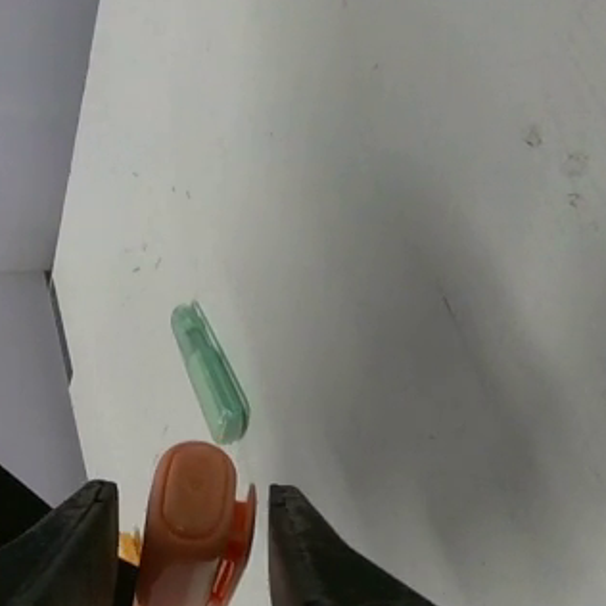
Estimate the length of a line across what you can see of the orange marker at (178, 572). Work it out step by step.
Actual span ≈ 1.8 cm
Edge pixels: (140, 567), (238, 582)
Span in pixels = √((238 − 140)² + (582 − 567)²) = 99 px
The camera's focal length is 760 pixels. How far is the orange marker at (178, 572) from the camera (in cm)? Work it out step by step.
Depth = focal length × actual span / span in pixels = 760 × 1.8 / 99 = 13.8 cm
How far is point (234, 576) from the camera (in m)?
0.136
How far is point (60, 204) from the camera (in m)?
0.757
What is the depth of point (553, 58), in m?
0.173
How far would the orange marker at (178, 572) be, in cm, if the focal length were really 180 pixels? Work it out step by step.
Depth = focal length × actual span / span in pixels = 180 × 1.8 / 99 = 3.3 cm
